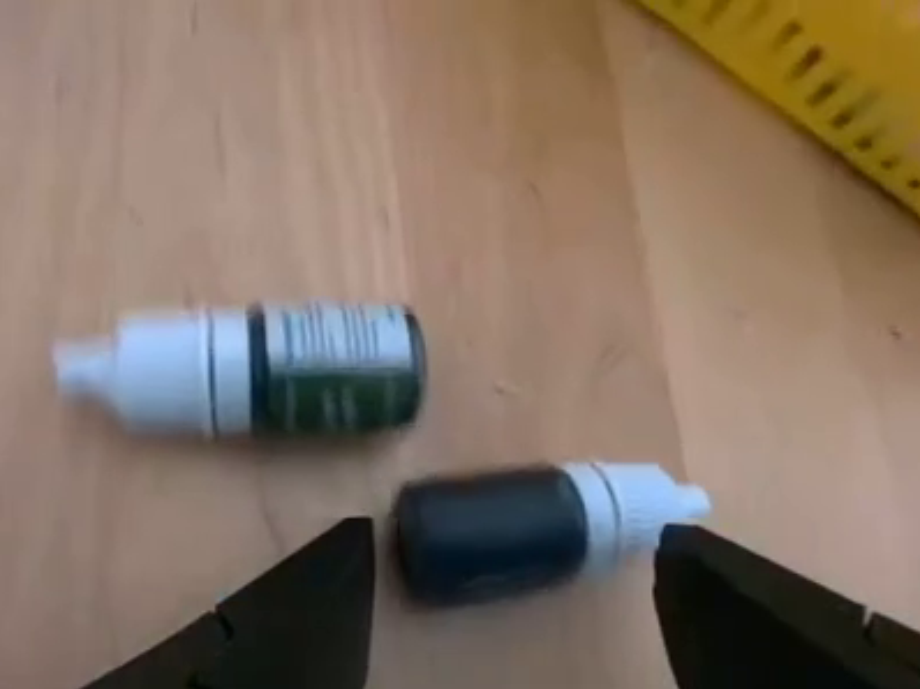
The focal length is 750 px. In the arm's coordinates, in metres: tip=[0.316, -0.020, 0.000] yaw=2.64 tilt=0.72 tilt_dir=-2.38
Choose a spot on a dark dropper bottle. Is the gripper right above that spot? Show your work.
Dark dropper bottle: at (542, 530)
Where the gripper would land: (511, 547)
Error right in the picture ~ 0.000 m
Error up in the picture ~ 0.000 m
Picture right, in the arm's axes = (cos(yaw), sin(yaw)) = (cos(2.64), sin(2.64)) = (-0.877, 0.481)
Picture up, in the arm's axes = (-sin(yaw), cos(yaw)) = (-0.481, -0.877)
Move = error right * picture right + error up * picture up = 0.000 * (-0.877, 0.481) + 0.000 * (-0.481, -0.877) = (0.000, 0.000) m
Goal = tip + move = (0.316, -0.020) + (0.000, 0.000) = (0.316, -0.020) m
Length of the move = sqrt(0.000**2 + 0.000**2) = 0.000 m
Lined up (within 0.02 m)? 0.000 < 0.02, so yes
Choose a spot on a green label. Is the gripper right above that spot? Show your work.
Green label: at (340, 403)
Where the gripper would land: (511, 547)
Error right in the picture ~ -0.028 m
Error up in the picture ~ 0.016 m
Picture right, in the arm's axes = (cos(yaw), sin(yaw)) = (cos(2.64), sin(2.64)) = (-0.877, 0.481)
Picture up, in the arm's axes = (-sin(yaw), cos(yaw)) = (-0.481, -0.877)
Move = error right * picture right + error up * picture up = -0.028 * (-0.877, 0.481) + 0.016 * (-0.481, -0.877) = (0.017, -0.028) m
Goal = tip + move = (0.316, -0.020) + (0.017, -0.028) = (0.333, -0.048) m
Length of the move = sqrt(0.017**2 + (-0.028)**2) = 0.033 m
Lined up (within 0.02 m)? 0.033 >= 0.02, so no
